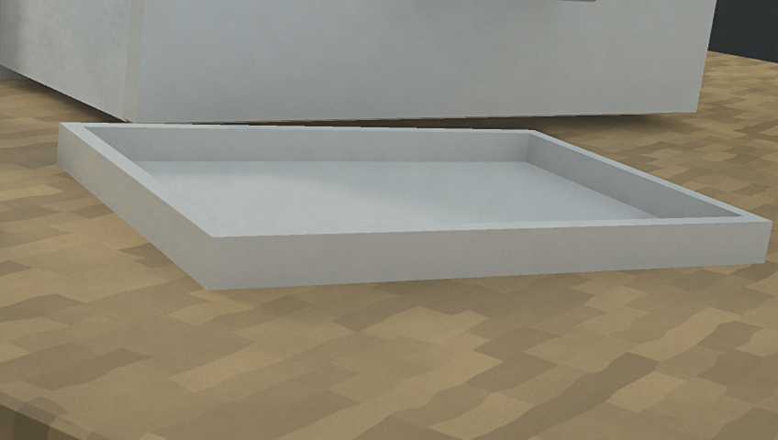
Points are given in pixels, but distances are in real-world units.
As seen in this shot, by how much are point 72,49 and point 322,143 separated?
5.43 inches

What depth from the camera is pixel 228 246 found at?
42.3 cm

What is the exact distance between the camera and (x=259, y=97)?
2.112 feet

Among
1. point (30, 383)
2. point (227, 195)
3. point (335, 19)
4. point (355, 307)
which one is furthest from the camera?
point (335, 19)

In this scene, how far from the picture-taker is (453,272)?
0.468 m

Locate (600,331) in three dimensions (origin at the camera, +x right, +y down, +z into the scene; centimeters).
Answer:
(6.7, 3.5, 43.2)

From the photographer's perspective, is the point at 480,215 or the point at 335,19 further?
the point at 335,19

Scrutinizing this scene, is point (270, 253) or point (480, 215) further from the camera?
point (480, 215)

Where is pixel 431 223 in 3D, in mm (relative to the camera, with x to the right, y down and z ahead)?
(16, 1, 527)

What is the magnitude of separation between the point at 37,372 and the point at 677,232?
0.263 meters

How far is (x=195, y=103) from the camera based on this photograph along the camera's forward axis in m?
0.623

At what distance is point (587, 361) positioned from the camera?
403 mm

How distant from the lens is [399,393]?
0.360 meters

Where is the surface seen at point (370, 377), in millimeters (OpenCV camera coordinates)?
(-5, 42, 369)

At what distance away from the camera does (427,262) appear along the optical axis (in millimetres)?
462

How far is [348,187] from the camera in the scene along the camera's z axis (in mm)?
568

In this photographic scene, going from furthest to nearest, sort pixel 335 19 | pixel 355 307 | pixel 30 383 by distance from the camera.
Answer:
pixel 335 19, pixel 355 307, pixel 30 383

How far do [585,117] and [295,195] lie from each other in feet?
1.118

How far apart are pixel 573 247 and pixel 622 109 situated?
331 mm

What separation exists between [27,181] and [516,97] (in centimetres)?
30.9

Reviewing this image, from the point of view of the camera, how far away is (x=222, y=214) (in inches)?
19.73

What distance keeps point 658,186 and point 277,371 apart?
26.9 centimetres

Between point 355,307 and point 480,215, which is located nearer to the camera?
point 355,307
